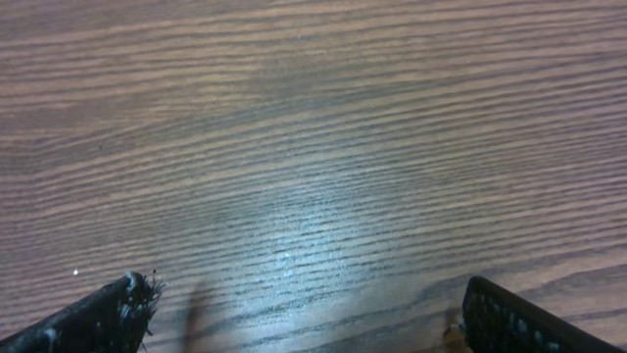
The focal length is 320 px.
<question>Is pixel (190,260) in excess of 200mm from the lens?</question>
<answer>No.</answer>
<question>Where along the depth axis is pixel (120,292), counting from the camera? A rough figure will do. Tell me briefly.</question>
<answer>Pixel (120,292) is at a depth of 79mm.</answer>
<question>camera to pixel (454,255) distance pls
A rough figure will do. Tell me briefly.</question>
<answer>Pixel (454,255) has a depth from the camera of 123mm.</answer>
